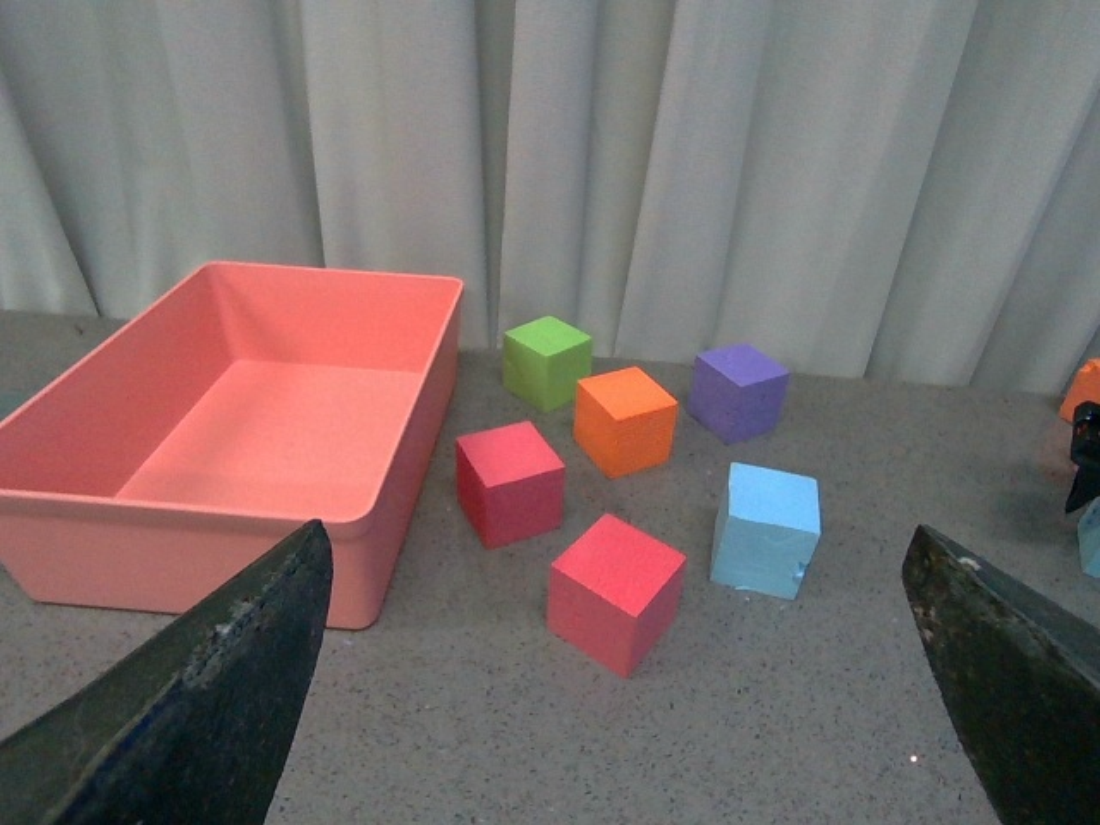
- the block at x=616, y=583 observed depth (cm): 39
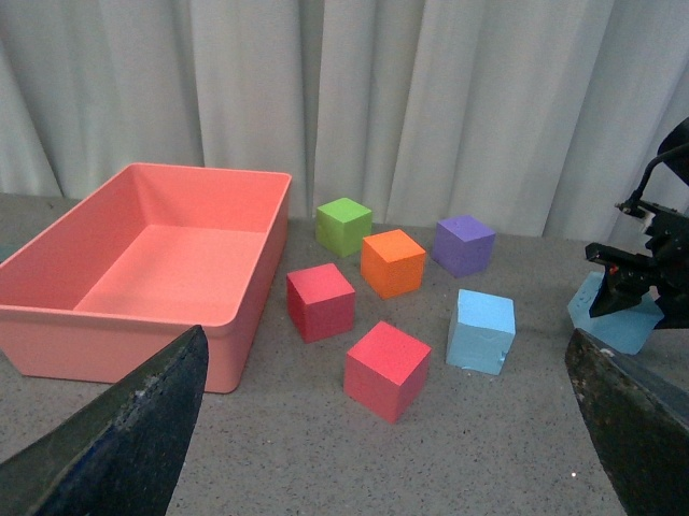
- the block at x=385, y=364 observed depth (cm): 39
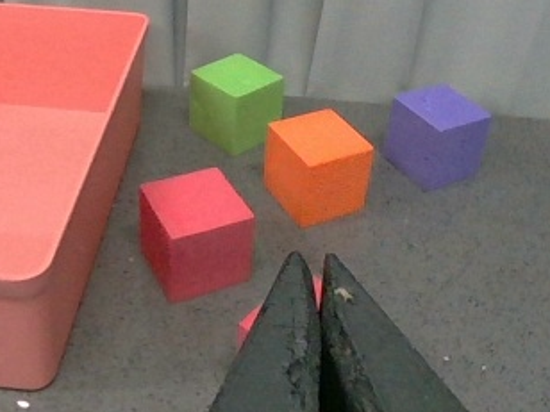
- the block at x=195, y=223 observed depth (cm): 46
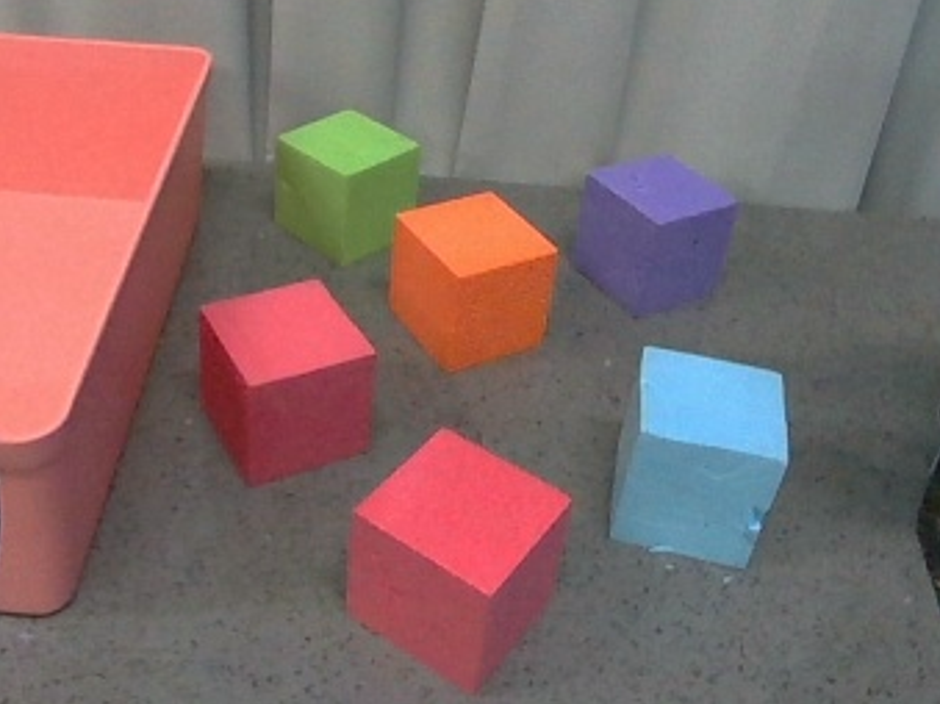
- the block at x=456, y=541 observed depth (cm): 39
